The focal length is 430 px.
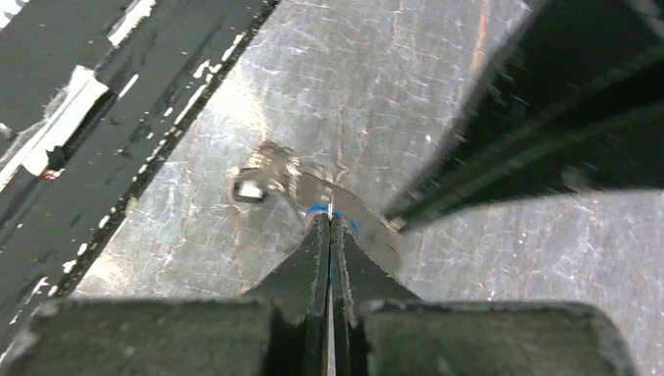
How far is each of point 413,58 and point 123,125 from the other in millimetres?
229

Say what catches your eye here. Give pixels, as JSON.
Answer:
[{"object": "keyring", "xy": [370, 232]}]

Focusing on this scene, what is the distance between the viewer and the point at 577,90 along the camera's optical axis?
84mm

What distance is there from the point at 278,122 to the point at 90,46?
0.429ft

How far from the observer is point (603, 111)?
8.5 centimetres

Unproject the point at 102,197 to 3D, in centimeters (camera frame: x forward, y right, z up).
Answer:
(27.4, -14.8, -0.6)

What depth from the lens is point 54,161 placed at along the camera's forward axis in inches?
10.42

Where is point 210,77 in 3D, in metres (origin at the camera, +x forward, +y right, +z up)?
(0.298, -0.086, 0.079)

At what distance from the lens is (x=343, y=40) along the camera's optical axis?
0.332m

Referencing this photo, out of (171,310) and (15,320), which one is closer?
(171,310)

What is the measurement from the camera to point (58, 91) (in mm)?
263

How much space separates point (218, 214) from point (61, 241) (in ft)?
0.317

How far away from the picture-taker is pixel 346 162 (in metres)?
0.331

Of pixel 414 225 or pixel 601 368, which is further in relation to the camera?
pixel 414 225

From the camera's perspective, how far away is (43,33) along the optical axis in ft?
0.854

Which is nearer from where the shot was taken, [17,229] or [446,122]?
[17,229]

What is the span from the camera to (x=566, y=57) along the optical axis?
80 millimetres

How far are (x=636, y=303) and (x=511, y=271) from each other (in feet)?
0.550
